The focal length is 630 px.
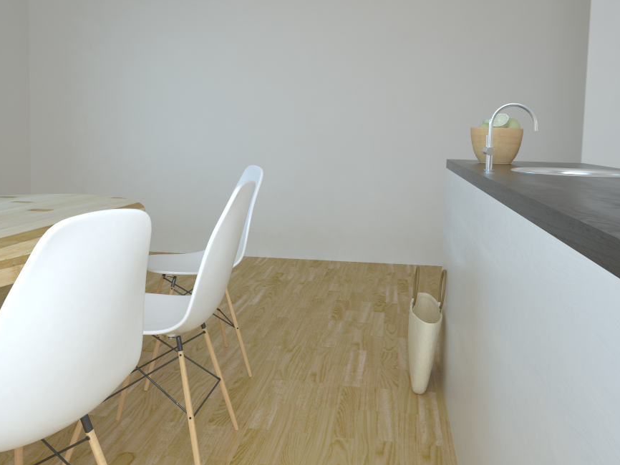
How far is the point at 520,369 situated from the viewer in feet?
3.73

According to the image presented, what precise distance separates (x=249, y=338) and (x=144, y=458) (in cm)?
122

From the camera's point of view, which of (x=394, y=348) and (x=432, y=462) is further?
(x=394, y=348)

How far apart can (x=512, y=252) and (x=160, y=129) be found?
4.51 m

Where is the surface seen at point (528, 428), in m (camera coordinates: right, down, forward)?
(0.36, 0.32, 1.07)

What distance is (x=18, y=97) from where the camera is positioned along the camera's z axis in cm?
528

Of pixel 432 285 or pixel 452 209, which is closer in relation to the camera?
pixel 452 209

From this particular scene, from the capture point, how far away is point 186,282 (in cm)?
444

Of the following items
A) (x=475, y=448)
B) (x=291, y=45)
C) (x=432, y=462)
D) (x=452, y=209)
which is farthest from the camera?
(x=291, y=45)

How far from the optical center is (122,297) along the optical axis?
1281 mm

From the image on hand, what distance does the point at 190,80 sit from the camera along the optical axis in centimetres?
523

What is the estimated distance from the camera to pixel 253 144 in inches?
206

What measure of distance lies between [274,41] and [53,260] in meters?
4.31

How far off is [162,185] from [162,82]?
0.87 m

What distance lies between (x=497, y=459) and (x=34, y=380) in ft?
3.04

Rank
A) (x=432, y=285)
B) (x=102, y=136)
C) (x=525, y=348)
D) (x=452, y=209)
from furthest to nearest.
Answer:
(x=102, y=136), (x=432, y=285), (x=452, y=209), (x=525, y=348)

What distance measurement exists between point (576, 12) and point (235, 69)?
272cm

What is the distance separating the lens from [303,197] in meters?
5.25

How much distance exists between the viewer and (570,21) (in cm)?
476

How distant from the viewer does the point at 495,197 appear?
146 cm

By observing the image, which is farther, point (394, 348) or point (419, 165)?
point (419, 165)

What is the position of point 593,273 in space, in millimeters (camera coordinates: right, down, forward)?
(330, 48, 737)

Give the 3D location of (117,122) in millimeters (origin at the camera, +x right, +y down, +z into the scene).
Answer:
(-1639, -937, 5369)
